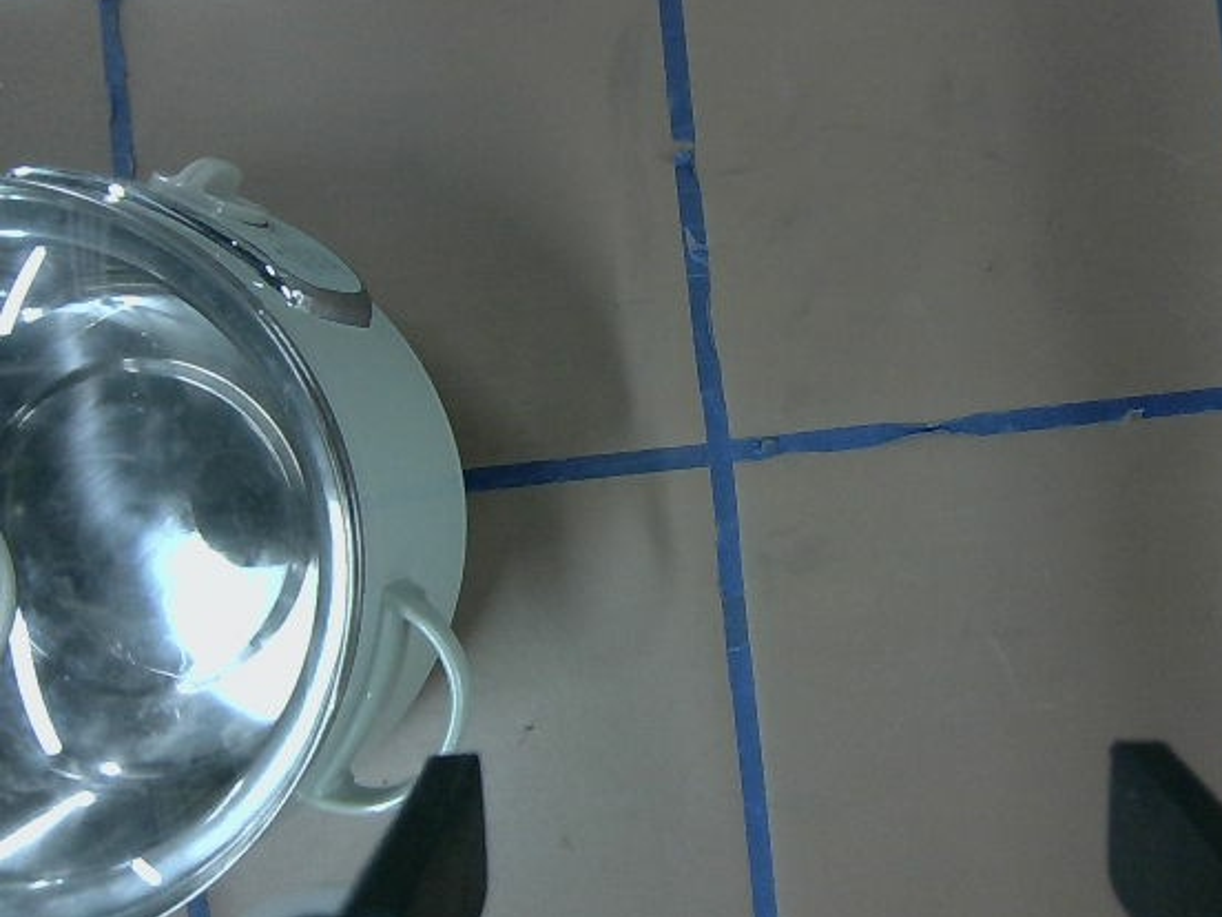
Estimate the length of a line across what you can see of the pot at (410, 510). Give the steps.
Real size ~ 22.7 cm
Edges: (234, 169), (234, 864)
Size in the image = 864 - 169 = 695 px
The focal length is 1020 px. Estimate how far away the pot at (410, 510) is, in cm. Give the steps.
Depth = focal length * real size / size in the image = 1020 * 22.7 / 695 = 33.3 cm
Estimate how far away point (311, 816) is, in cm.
43.8
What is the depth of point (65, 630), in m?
0.391
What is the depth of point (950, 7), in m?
0.431
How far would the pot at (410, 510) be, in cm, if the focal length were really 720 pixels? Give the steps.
Depth = focal length * real size / size in the image = 720 * 22.7 / 695 = 23.5 cm
